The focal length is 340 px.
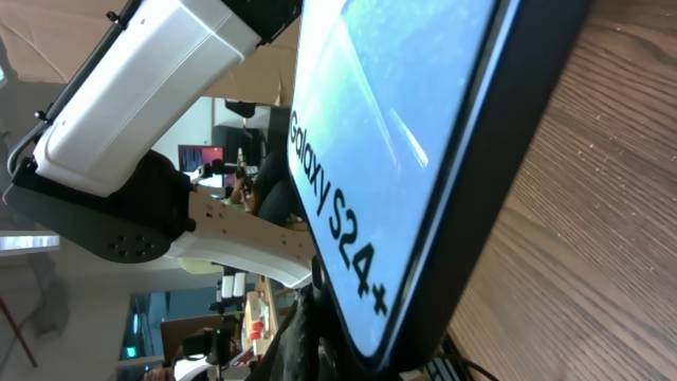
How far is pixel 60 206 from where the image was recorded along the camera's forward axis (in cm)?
24.9

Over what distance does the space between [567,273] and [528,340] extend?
0.082 meters

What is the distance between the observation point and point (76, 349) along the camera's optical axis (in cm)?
339.1

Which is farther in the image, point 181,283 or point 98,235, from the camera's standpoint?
point 181,283

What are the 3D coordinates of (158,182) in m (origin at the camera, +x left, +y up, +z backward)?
(0.159, 0.006, -0.305)

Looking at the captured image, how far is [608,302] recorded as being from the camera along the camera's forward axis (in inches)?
10.23

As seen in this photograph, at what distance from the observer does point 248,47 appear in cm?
20.5

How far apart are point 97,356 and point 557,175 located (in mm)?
4387

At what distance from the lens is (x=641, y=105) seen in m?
0.242

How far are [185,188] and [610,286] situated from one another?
36.8 cm

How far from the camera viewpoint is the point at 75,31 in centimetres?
65.9

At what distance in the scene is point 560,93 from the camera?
11.78 inches

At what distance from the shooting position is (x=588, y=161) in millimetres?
276

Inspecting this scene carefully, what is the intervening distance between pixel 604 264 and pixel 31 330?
4.577m

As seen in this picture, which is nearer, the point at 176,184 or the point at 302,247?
the point at 176,184

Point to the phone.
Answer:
(391, 138)

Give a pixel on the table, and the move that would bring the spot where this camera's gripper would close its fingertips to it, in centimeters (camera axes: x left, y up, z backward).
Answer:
(591,212), offset (-20.6, 1.6, -17.8)

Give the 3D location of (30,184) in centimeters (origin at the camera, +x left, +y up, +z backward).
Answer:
(21.2, 0.3, -23.5)

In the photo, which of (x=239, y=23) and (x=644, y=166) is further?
(x=644, y=166)
